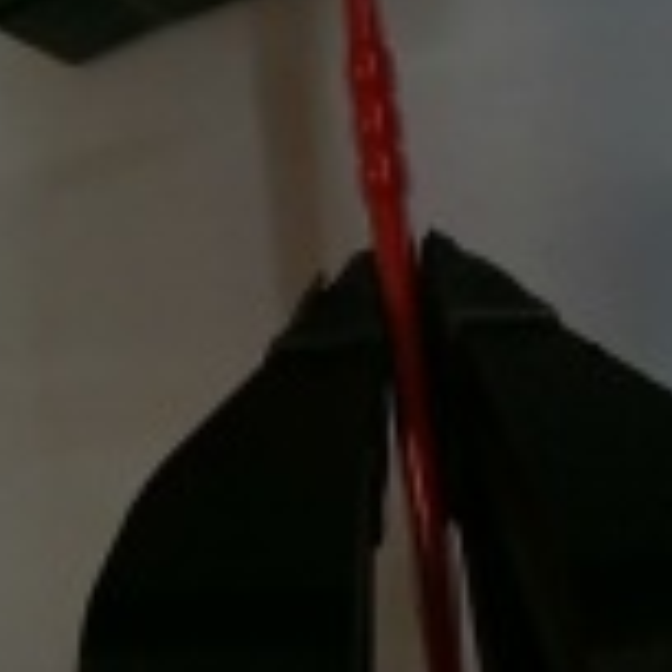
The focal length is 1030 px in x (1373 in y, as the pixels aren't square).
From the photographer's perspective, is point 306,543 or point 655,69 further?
point 655,69

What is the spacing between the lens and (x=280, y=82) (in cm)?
19.7

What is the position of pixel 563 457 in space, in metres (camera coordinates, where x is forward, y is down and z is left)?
(0.088, 0.008, -0.019)

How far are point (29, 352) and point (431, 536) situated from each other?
0.116 m

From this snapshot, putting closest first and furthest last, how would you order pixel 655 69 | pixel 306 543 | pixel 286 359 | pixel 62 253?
pixel 306 543 → pixel 286 359 → pixel 655 69 → pixel 62 253

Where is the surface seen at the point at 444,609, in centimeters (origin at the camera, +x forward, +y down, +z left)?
(11.4, 2.2, -1.2)

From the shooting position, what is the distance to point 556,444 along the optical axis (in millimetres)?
90

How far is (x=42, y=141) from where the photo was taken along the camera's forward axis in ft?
0.676

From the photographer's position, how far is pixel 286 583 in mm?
75

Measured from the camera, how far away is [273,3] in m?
0.197

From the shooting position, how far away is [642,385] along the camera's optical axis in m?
0.098

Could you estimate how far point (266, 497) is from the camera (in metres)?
0.084

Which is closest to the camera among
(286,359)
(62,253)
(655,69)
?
(286,359)

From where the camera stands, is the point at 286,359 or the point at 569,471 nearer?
the point at 569,471

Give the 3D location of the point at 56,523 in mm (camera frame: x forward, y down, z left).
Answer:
(207, 27, 55)

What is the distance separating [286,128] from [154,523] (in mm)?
123

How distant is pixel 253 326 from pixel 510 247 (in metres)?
0.050

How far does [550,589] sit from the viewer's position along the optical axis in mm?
81

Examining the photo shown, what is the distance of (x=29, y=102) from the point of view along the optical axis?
207mm

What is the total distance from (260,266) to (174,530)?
0.120m

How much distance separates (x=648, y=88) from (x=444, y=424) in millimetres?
90

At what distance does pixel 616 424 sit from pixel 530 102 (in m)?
0.105

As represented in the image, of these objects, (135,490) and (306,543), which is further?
(135,490)
